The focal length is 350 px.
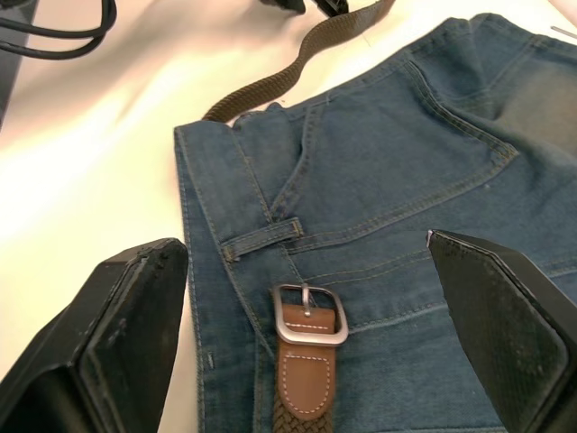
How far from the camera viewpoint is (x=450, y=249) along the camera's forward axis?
89 millimetres

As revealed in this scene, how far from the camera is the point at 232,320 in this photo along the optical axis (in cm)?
21.3

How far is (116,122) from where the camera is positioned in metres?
0.32

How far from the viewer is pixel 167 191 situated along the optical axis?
280 mm

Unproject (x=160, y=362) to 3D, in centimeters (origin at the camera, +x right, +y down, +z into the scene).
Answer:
(-2.7, 3.2, 7.5)

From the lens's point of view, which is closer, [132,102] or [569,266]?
[569,266]

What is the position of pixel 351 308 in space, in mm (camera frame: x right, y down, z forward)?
(40, 60, 220)

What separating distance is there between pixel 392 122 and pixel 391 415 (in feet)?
0.76

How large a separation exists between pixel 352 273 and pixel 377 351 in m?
0.05

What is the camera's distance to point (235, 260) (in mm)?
230

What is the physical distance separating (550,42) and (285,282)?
0.40 meters

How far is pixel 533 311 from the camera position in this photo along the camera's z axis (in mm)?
61

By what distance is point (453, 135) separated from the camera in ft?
1.00

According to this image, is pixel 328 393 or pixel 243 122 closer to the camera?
pixel 328 393

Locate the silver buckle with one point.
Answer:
[310,314]

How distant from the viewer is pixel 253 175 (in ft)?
0.88

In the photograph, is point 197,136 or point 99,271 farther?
point 197,136

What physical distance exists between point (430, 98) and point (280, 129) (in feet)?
0.48
